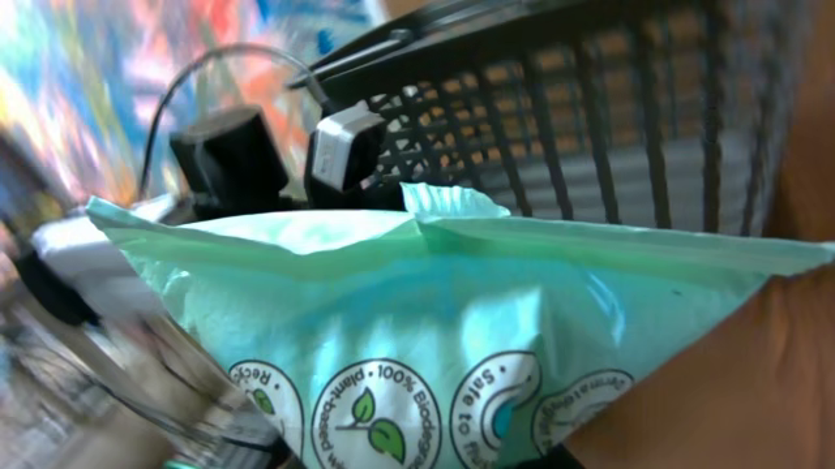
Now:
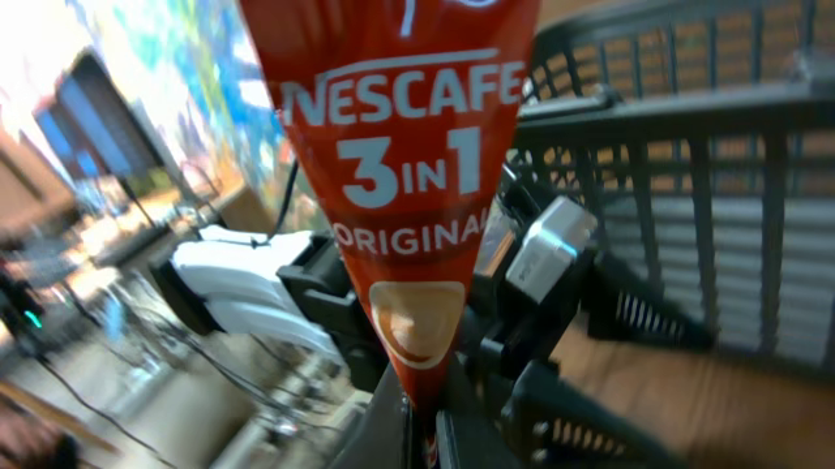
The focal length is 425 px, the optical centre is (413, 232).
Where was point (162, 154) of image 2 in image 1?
[46, 176]
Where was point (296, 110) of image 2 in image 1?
moved
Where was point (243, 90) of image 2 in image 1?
[138, 107]
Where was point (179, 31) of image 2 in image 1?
[61, 49]
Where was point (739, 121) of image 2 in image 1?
[496, 42]
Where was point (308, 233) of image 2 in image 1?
[173, 195]
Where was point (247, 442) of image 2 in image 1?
out of view
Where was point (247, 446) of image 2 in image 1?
out of view
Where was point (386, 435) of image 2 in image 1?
on the gripper
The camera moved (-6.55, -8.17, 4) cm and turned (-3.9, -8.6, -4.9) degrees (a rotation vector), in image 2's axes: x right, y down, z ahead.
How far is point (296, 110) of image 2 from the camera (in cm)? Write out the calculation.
Same point in image 1: it moved, so can't triangulate
Depth: about 5.9 cm
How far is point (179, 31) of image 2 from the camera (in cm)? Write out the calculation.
Same point in image 1: (61, 49)
Lens distortion: small
Without the rotation = (61, 49) rotated by (3.9, 8.6, 4.9) degrees = (164, 9)
Parallax in y = 9 - 31 = -22 px
Pixels from centre = 9 - 232 = -223 px
Depth = (focal length * move down - pixels from centre * move ahead) / parallax = (425 * (-8.17) - (-223) * 4) / (-22) = (-3472.25 - (-892)) / (-22) = -2580.25 / (-22) = 117.3 cm
